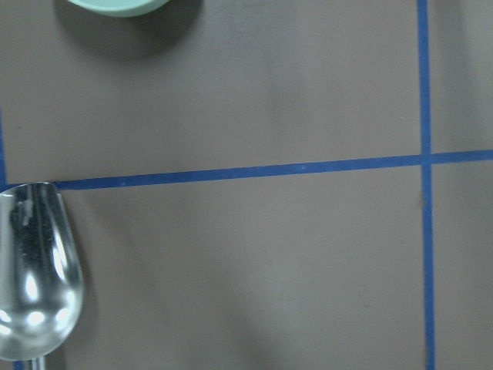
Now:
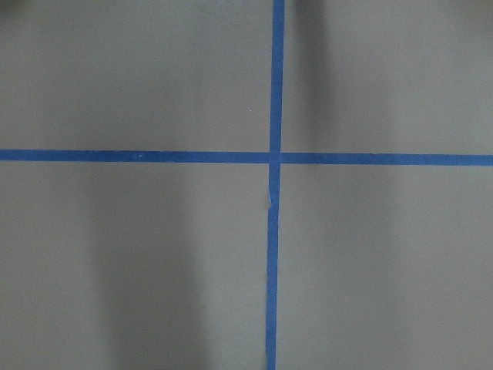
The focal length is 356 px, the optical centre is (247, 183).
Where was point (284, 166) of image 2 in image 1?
[435, 166]
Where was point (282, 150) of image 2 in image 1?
[433, 152]
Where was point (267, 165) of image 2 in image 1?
[419, 166]
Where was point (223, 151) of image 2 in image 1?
[378, 157]
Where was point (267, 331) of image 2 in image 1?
[427, 321]
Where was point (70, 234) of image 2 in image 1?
[241, 245]
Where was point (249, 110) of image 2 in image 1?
[400, 117]
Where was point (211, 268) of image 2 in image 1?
[372, 266]
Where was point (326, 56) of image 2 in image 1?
[468, 62]
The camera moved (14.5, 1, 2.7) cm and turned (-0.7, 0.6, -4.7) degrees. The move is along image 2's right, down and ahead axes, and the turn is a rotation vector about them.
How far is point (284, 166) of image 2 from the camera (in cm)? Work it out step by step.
Match in image 1: (435, 166)
Lens distortion: small
Without the rotation = (435, 166) rotated by (0.7, -0.6, 4.7) degrees = (431, 177)
Disparity in x = 431 − 284 = 147 px
Pixels from centre = 431 − 247 = 184 px
Depth = (focal length × move right − pixels from centre × move ahead) ÷ disparity = (356 × 14.5 − 184 × 2.7) ÷ 147 = (5162 − 496.8) ÷ 147 = 4665.2 ÷ 147 = 31.7 cm
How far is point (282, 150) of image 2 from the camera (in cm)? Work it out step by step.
Match in image 1: (433, 152)
Lens distortion: small
Without the rotation = (433, 152) rotated by (0.7, -0.6, 4.7) degrees = (431, 163)
Disparity in x = 431 − 282 = 149 px
Pixels from centre = 431 − 247 = 184 px
Depth = (focal length × move right − pixels from centre × move ahead) ÷ disparity = (356 × 14.5 − 184 × 2.7) ÷ 149 = (5162 − 496.8) ÷ 149 = 4665.2 ÷ 149 = 31.3 cm
